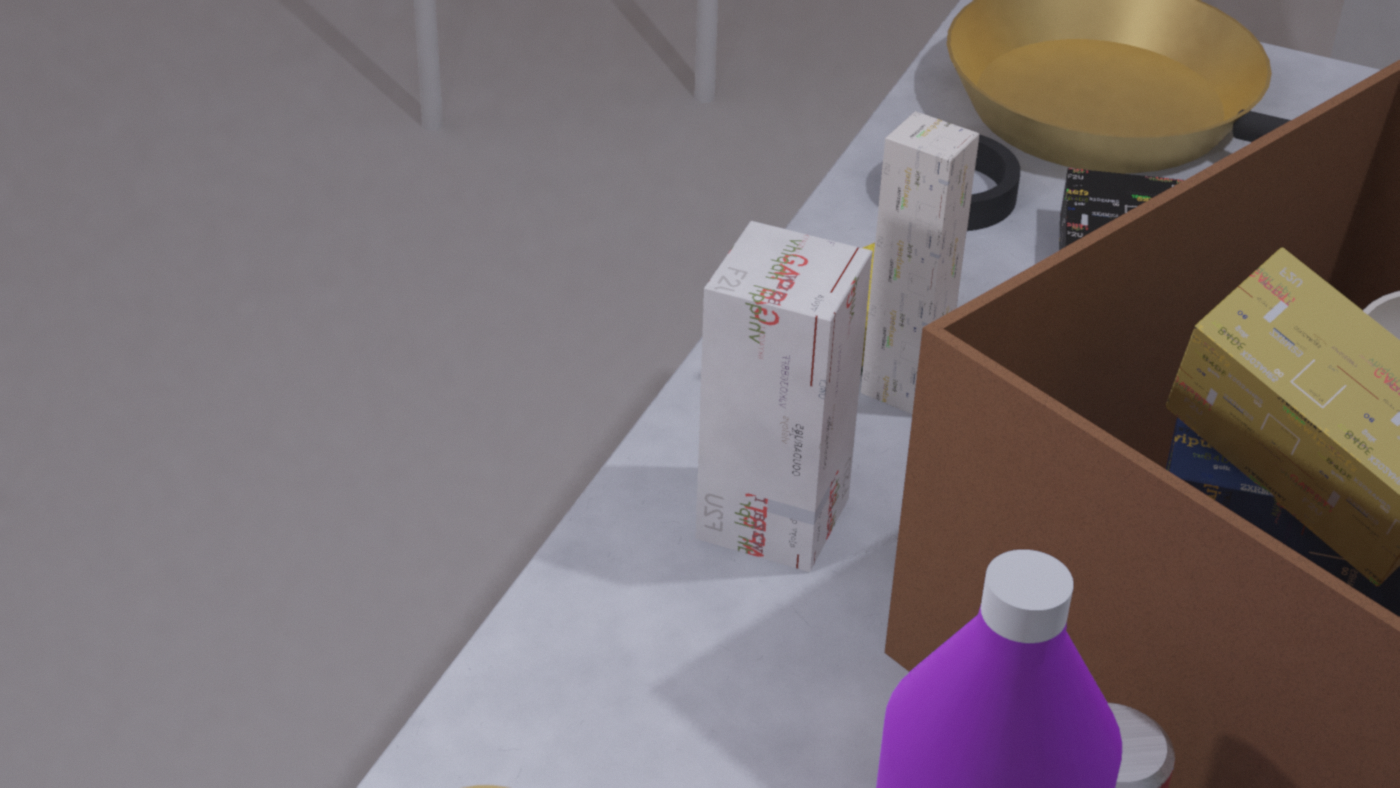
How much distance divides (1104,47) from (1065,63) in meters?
0.043

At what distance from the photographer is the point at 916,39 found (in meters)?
3.039

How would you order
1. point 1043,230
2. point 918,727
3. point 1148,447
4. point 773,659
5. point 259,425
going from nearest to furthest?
point 918,727
point 773,659
point 1148,447
point 1043,230
point 259,425

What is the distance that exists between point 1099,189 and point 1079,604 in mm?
499

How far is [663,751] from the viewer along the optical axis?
1.062 m

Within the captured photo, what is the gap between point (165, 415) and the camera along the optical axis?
7.636 feet

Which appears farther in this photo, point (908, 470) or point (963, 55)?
point (963, 55)

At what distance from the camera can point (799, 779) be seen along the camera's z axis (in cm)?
105.0

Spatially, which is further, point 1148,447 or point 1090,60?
point 1090,60

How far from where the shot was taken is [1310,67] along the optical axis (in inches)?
64.02

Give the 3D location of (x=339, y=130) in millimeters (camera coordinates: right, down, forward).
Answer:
(-487, -356, 2803)

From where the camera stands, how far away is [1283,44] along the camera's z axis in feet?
10.026

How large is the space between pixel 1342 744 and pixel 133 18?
2.506 meters

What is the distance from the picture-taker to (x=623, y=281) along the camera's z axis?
255.0 centimetres

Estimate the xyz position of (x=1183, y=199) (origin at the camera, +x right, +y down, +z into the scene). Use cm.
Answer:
(25.2, -10.1, 108.3)

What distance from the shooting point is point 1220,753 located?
946 millimetres

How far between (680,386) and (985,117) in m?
0.379

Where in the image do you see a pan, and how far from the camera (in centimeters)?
[1111, 79], 159.6 centimeters
